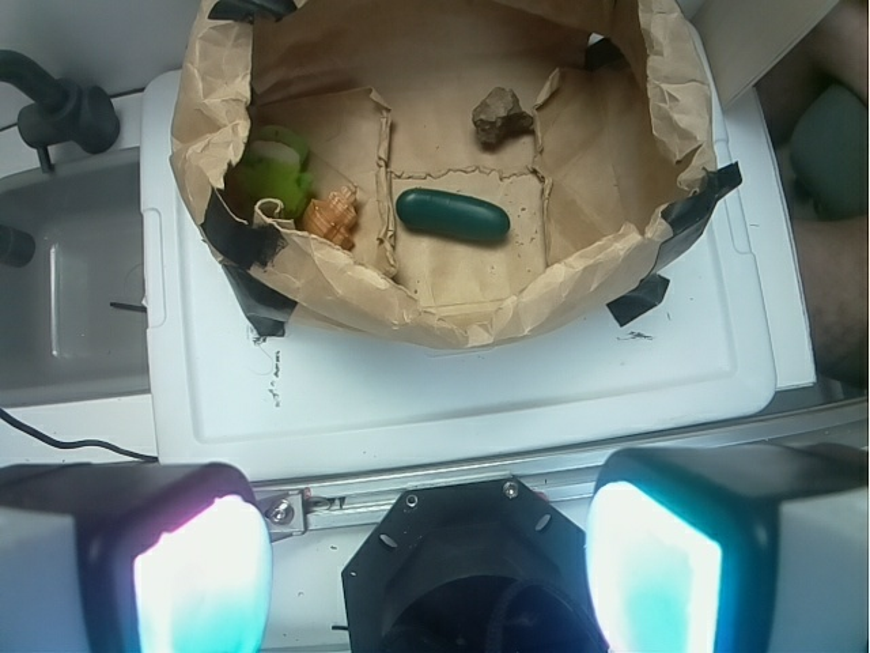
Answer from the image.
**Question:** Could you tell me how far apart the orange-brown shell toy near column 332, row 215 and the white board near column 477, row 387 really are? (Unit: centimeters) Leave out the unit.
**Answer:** 14.3

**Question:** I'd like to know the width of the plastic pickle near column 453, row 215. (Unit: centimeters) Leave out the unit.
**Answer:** 2.8

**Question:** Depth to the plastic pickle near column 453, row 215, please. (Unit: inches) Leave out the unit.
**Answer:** 11.2

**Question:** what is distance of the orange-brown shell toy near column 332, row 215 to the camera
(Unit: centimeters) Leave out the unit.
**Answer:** 27.8

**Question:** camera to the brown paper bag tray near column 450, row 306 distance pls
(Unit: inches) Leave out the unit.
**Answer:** 11.7

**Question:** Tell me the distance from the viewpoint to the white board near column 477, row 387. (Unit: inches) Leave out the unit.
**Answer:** 11.6

